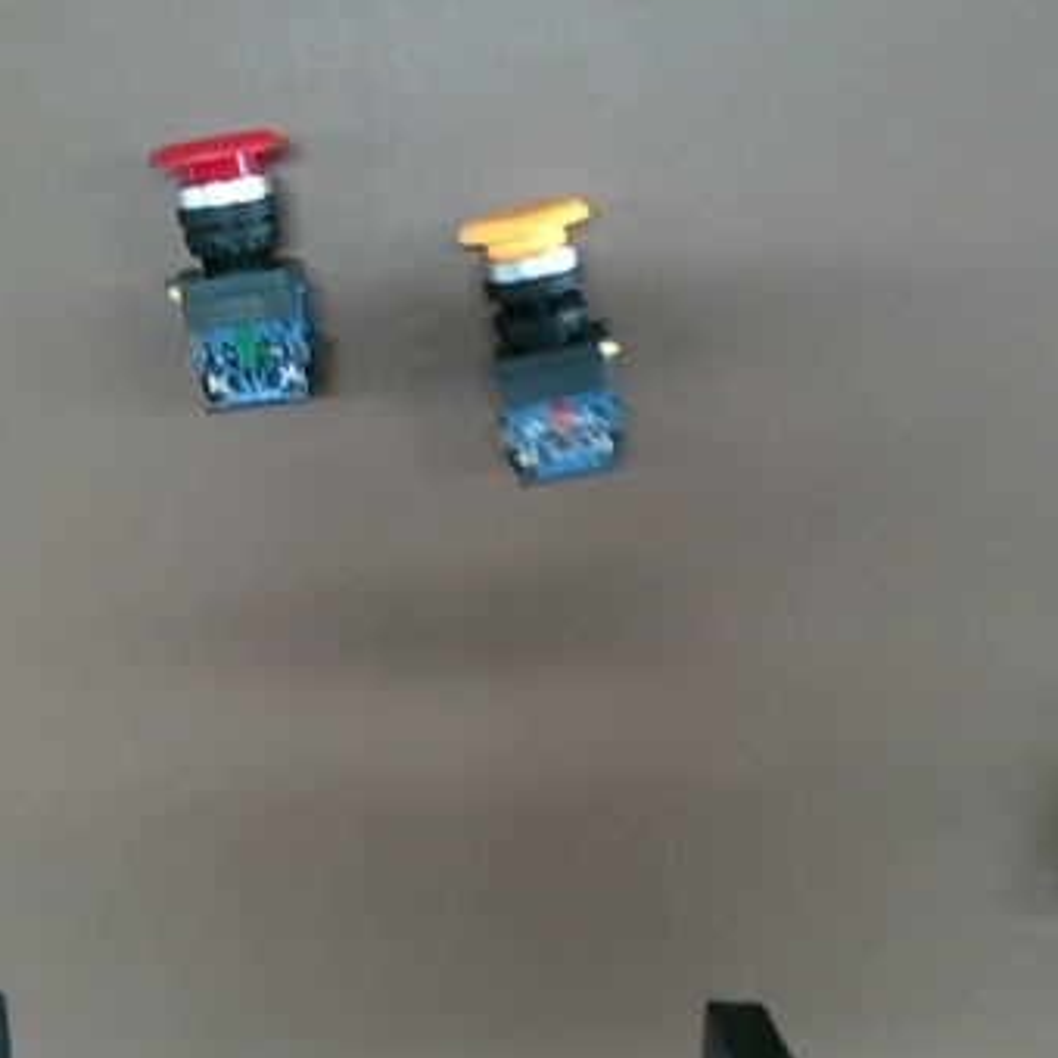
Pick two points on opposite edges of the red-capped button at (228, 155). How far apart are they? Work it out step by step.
Real size ≈ 3.7 cm
Edge pixels: (158, 170), (283, 145)
Size in pixels = √((283 − 158)² + (170 − 145)²) = 127 px
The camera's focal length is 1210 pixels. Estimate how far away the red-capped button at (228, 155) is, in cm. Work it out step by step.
Distance = focal length × real size ÷ size in pixels = 1210 × 3.7 ÷ 127 = 35.3 cm
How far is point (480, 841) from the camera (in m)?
0.447
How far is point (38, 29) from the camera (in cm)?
35.8
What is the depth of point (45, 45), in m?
0.359
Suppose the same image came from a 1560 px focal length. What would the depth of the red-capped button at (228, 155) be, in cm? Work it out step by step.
Distance = focal length × real size ÷ size in pixels = 1560 × 3.7 ÷ 127 = 45.4 cm
